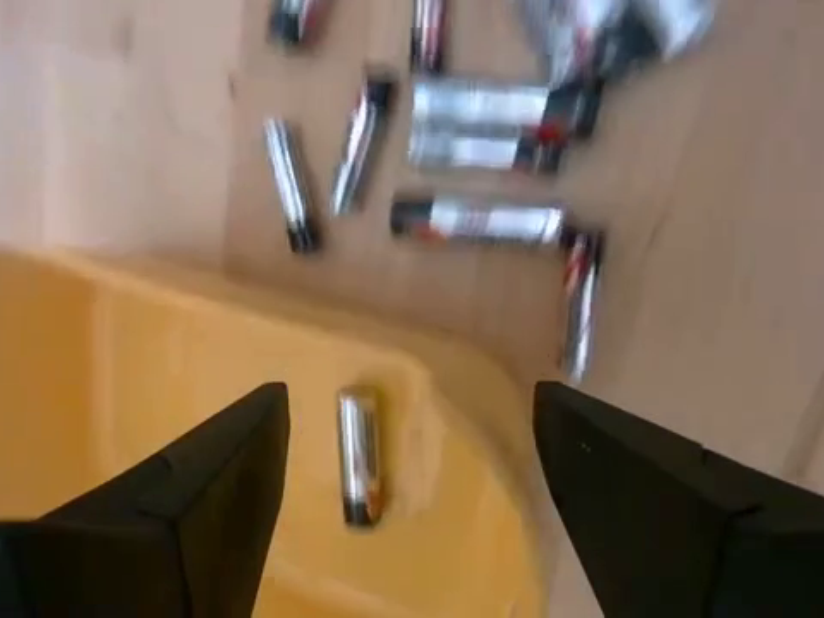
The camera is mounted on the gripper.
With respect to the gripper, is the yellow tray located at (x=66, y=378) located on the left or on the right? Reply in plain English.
The answer is left.
